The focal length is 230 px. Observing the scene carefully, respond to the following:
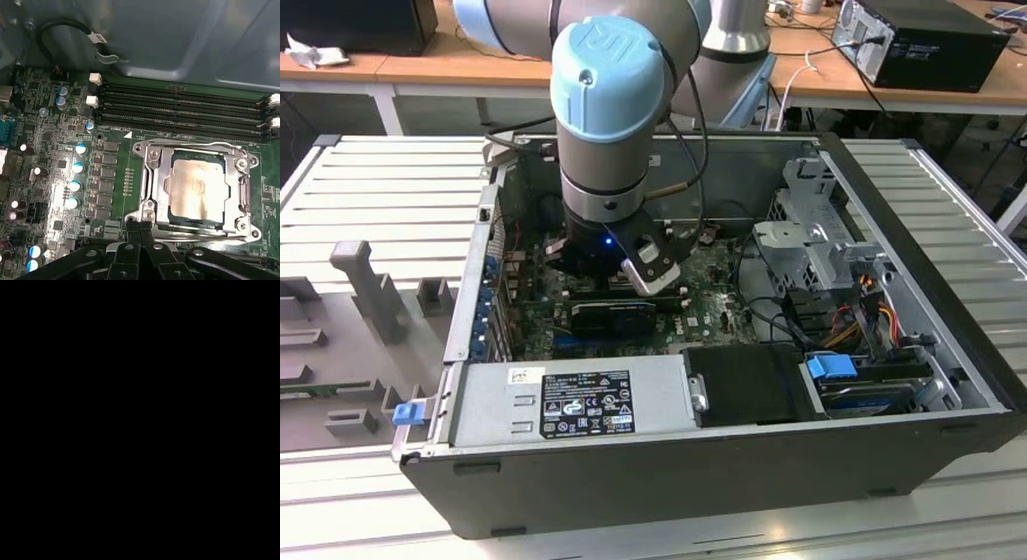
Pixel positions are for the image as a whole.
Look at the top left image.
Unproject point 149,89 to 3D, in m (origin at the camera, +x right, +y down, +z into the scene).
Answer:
(0.008, -0.043, 0.198)

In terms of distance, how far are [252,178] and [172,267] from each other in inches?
5.12

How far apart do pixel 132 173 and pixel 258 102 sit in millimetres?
122

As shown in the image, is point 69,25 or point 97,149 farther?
point 97,149

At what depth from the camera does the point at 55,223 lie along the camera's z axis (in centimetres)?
16.7

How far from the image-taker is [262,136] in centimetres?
19.3

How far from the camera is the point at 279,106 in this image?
187 mm

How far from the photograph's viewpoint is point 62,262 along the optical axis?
0.303 ft

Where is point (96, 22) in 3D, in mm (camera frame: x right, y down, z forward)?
(-29, -77, 151)

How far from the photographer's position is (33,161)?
17.7cm

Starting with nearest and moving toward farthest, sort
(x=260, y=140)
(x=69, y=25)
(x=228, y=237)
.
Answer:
(x=69, y=25)
(x=228, y=237)
(x=260, y=140)

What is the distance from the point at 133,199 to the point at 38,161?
0.080 metres

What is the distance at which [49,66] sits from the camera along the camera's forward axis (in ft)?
0.642

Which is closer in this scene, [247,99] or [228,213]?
[228,213]

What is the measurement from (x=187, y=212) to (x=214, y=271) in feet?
0.237

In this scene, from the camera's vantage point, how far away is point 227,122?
0.649 ft

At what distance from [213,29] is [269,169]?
119 millimetres

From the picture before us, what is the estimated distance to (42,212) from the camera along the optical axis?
0.168 m

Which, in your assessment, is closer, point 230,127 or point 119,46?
point 119,46

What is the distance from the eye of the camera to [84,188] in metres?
0.175

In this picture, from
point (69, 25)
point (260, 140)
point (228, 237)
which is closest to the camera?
point (69, 25)

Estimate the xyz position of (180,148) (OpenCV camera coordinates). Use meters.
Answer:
(0.032, 0.007, 0.185)

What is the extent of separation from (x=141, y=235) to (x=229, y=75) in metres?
0.143
